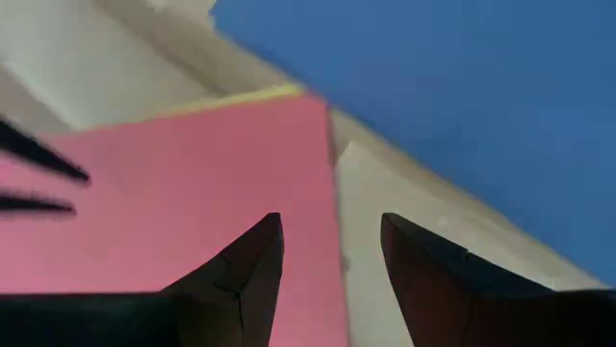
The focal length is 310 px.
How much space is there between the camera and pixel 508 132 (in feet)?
0.39

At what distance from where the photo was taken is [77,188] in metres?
0.18

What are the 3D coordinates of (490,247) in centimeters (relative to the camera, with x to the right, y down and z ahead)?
(7.2, 2.9, 12.4)

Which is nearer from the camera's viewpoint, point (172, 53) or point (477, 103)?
point (477, 103)

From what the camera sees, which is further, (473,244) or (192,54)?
(192,54)

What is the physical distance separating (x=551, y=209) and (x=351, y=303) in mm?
88

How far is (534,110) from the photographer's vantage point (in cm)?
11.6

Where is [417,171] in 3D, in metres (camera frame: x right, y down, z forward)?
(0.045, -0.001, 0.131)

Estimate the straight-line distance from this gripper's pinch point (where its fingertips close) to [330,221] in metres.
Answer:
0.03

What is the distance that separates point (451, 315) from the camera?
0.214 feet

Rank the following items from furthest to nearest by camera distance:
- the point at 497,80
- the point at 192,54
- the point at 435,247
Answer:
the point at 192,54
the point at 497,80
the point at 435,247

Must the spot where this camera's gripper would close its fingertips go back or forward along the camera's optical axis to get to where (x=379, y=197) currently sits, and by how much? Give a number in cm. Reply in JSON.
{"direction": "forward", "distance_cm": 2.7}

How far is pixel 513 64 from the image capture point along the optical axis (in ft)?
0.39

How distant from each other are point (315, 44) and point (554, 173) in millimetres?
109

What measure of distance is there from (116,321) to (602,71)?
0.15m

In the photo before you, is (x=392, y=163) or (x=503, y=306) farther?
(x=392, y=163)

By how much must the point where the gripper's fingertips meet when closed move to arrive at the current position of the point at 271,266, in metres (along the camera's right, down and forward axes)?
(-0.020, 0.006, -0.026)

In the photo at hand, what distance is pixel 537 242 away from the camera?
11.8 centimetres

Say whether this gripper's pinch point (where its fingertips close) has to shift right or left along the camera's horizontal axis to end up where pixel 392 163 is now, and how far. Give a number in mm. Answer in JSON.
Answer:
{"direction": "right", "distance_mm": 25}

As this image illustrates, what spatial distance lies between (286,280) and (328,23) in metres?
0.12

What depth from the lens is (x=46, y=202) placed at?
4.94 inches

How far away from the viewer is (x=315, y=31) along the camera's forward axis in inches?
5.54

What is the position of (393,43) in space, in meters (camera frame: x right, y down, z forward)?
(0.035, -0.054, 0.131)

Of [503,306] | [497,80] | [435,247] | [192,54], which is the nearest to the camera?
[503,306]

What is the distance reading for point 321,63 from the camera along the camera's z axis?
14.1 centimetres

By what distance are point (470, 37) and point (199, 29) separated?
126 mm

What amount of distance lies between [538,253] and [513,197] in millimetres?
23
